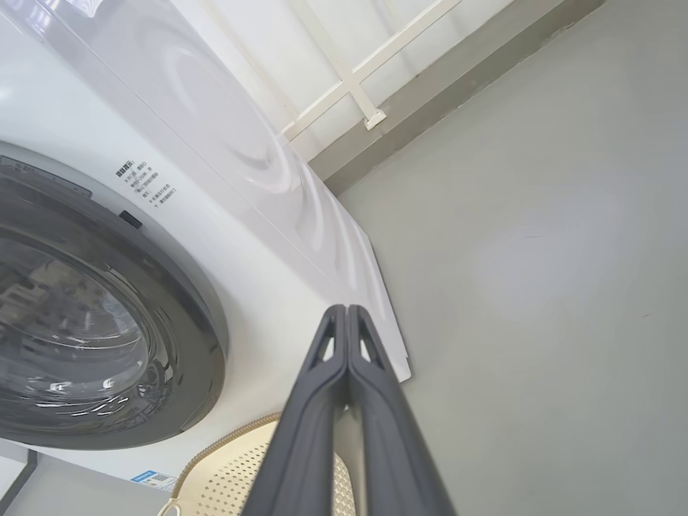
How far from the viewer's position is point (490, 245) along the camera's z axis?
62.2cm

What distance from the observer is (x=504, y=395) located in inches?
17.94

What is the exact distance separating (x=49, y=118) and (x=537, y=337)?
578 millimetres

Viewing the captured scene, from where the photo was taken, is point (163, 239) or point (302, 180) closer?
point (163, 239)

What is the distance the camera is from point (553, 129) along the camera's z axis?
704 millimetres

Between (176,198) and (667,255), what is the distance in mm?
574

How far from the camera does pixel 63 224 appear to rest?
10.99 inches

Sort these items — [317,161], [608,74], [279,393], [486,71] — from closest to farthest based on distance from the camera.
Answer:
[279,393]
[608,74]
[486,71]
[317,161]

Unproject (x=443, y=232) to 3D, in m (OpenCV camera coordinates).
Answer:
(0.200, -0.051, 0.714)

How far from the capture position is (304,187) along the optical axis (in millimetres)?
576

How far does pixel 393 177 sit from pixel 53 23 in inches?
31.79

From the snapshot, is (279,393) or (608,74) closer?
(279,393)

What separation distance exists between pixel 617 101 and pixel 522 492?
682 millimetres

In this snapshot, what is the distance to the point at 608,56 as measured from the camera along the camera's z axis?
28.95 inches

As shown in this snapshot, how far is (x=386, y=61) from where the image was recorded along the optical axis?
3.182 ft

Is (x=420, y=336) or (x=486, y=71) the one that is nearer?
(x=420, y=336)

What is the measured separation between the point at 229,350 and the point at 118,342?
0.189 meters

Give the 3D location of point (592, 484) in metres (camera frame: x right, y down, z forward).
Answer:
(0.250, 0.228, 0.349)

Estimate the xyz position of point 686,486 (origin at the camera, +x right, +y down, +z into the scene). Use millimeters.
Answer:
(309, 207, 305)

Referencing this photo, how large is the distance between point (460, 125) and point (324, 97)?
38.0cm

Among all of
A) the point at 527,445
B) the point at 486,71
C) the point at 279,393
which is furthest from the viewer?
the point at 486,71

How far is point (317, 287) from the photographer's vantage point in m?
0.407

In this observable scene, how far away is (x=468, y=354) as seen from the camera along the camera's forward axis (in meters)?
0.522
